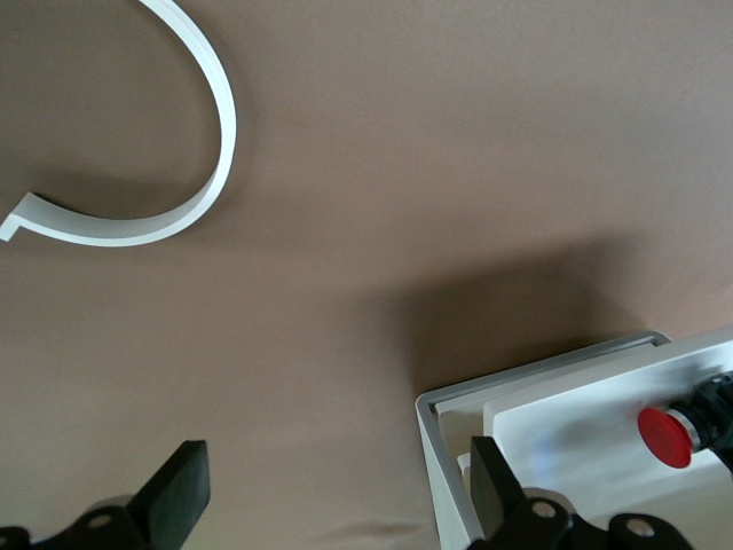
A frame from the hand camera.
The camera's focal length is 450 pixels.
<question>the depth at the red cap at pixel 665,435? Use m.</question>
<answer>It's about 0.31 m away.</answer>
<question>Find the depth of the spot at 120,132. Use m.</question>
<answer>0.27 m or so.</answer>
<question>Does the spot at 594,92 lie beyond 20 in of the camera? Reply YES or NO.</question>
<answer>NO</answer>
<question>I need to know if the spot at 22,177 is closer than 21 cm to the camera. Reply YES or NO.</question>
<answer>NO</answer>
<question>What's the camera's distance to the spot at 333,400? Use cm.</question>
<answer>Roughly 44 cm.</answer>
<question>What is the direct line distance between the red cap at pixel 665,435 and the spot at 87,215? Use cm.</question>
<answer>About 43 cm apart.</answer>
